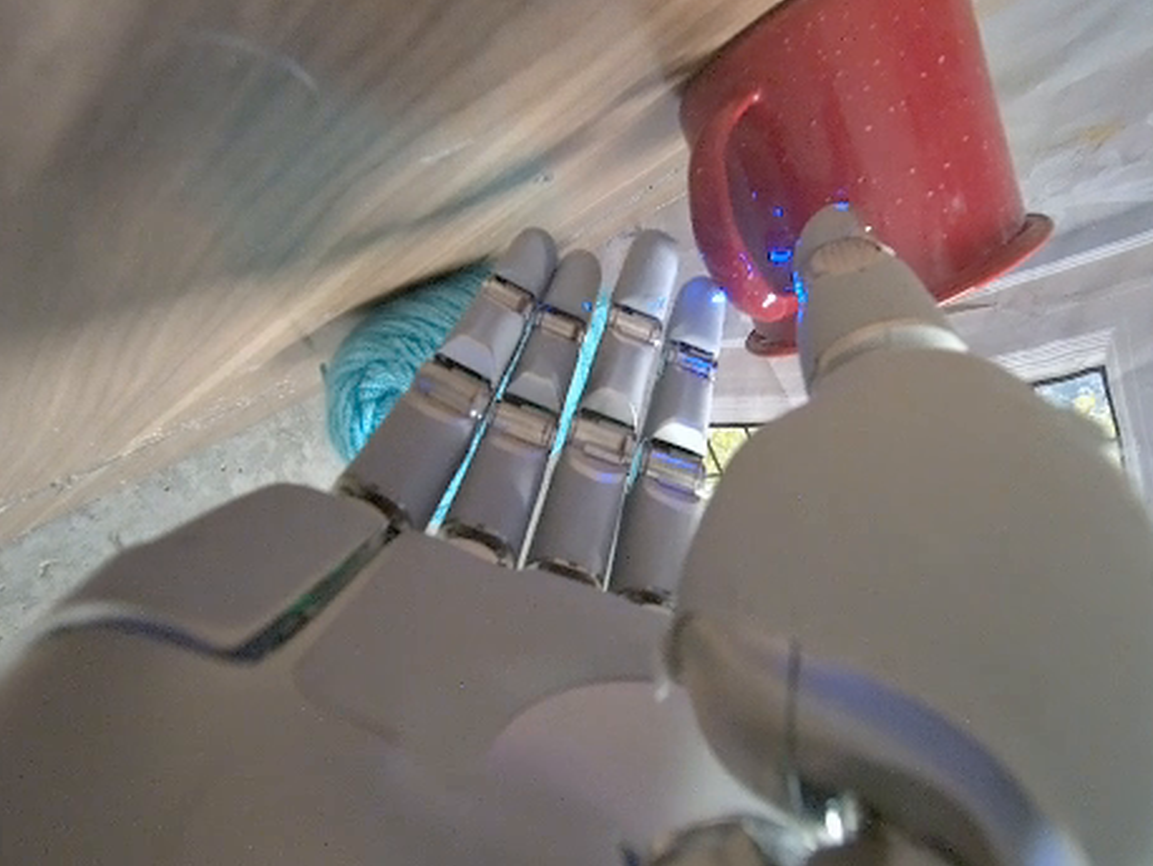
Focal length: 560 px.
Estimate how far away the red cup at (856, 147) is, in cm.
14.5
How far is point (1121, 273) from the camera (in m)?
0.472
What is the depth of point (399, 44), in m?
0.071
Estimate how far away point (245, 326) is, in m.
0.167
